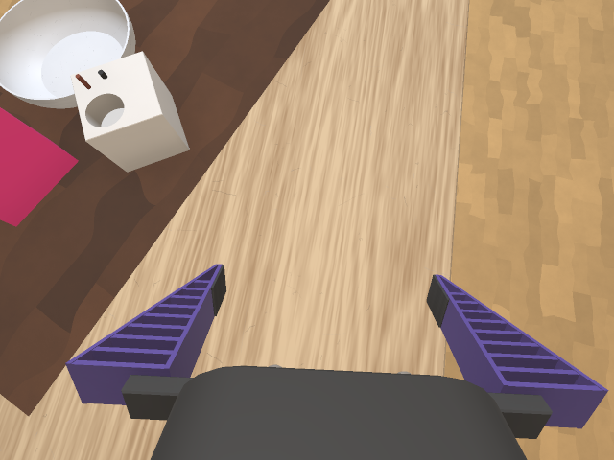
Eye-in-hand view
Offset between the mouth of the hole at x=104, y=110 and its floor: 22 mm
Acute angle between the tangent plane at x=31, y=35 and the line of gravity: 43°
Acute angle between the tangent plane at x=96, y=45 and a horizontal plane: 0°
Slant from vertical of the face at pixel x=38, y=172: 27°
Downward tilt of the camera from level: 75°
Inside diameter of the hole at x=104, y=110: 35 mm
